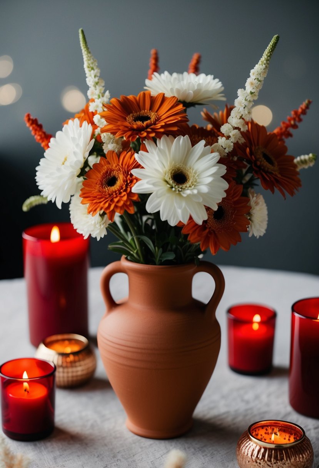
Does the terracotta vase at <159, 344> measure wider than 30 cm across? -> no
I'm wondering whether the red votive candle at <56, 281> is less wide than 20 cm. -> yes
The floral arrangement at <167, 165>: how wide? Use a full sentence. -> The physical width of the floral arrangement at <167, 165> comes out to 29.8 cm.
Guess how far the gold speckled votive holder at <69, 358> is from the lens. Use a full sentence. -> Relative to the camera, the gold speckled votive holder at <69, 358> sits at a depth of 101.7 cm.
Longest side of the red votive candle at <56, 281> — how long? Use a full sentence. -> The length of the red votive candle at <56, 281> is about 15.2 cm.
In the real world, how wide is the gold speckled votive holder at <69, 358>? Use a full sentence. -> The real-world width of the gold speckled votive holder at <69, 358> is close to 7.6 cm.
